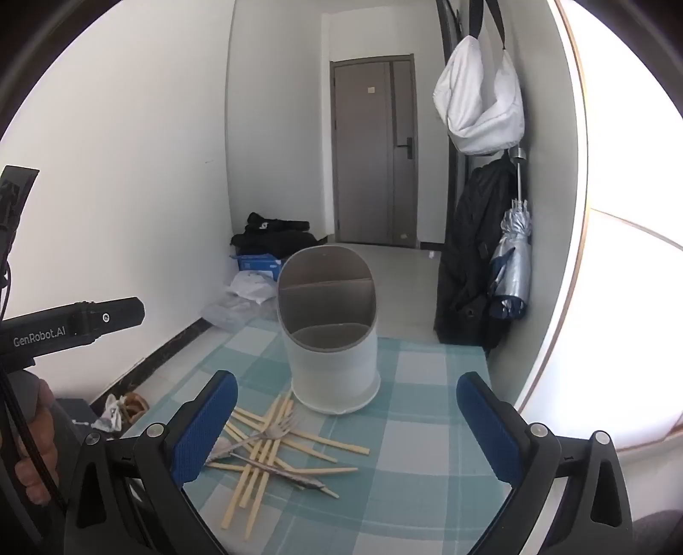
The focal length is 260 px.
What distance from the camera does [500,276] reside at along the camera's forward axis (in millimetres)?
421

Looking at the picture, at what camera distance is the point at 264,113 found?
1.418 meters

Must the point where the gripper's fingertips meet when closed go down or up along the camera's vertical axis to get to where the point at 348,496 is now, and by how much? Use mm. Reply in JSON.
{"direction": "down", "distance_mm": 155}

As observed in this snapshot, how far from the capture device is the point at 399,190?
2.391m

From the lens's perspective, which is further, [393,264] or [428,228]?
[428,228]

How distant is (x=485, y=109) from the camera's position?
0.396 metres

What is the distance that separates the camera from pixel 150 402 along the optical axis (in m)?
0.759

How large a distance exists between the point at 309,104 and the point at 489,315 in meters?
2.407

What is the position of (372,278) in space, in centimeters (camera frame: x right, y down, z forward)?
(2.7, -2.0, 30.3)

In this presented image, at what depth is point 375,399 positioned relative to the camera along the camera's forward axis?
32.5cm

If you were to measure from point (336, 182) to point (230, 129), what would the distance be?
1479mm

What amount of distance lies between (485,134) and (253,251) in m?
1.243

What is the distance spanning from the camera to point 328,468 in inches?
9.11

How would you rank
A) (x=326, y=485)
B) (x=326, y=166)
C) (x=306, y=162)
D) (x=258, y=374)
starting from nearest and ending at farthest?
1. (x=326, y=485)
2. (x=258, y=374)
3. (x=306, y=162)
4. (x=326, y=166)

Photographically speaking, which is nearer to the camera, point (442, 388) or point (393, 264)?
point (442, 388)

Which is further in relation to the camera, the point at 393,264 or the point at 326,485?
the point at 393,264

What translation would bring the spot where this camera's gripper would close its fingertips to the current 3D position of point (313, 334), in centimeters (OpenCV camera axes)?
(-3.9, 0.4, 14.5)

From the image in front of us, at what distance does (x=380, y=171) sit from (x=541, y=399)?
2.452 meters

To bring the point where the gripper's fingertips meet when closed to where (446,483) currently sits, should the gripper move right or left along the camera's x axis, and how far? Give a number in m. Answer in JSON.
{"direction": "right", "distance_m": 0.097}

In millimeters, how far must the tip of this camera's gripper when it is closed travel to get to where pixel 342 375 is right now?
152

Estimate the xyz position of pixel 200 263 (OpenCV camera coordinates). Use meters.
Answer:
(-0.754, -0.169, 1.181)

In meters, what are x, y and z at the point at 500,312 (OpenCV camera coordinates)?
(0.288, 0.029, 0.442)

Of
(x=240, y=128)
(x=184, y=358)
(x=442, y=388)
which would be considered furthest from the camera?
(x=240, y=128)

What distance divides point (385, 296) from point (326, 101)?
2.102 meters

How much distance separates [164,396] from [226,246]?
47.42 inches

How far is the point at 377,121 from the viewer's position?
214.3cm

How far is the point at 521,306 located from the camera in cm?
41.7
